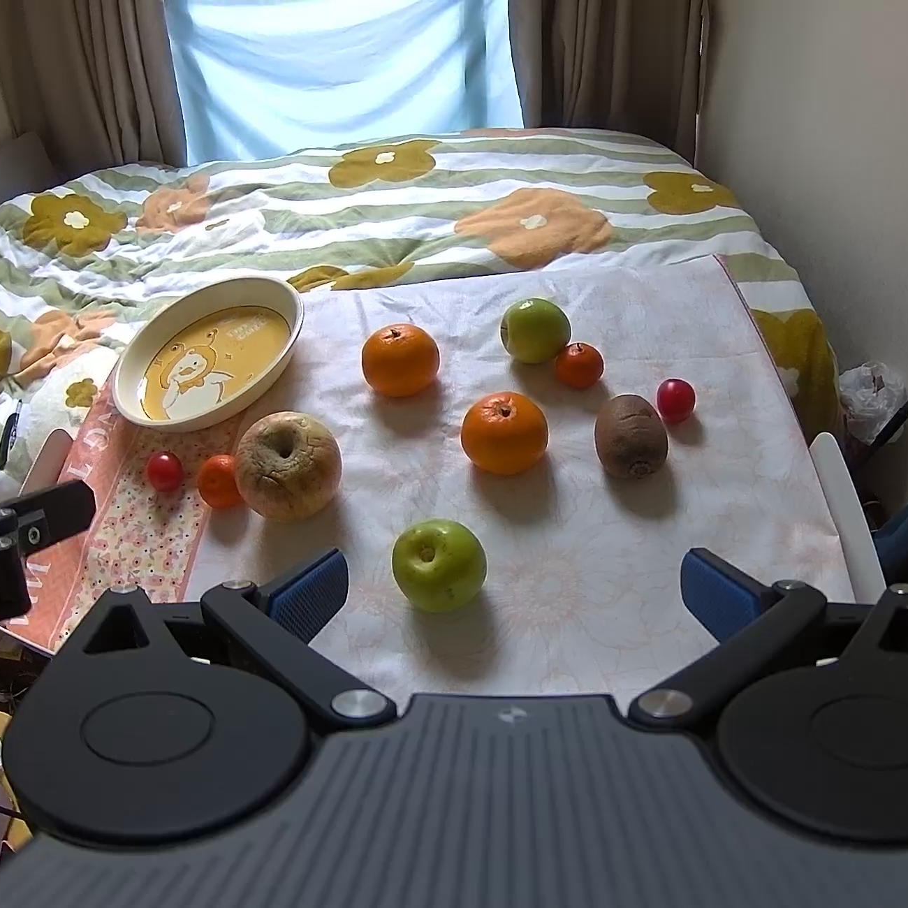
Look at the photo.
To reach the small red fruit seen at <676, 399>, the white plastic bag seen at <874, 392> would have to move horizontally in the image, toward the left.
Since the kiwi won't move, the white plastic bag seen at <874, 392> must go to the left in the image to meet it.
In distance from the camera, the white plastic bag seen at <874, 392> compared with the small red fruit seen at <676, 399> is farther.
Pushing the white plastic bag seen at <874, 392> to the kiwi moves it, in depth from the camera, closer
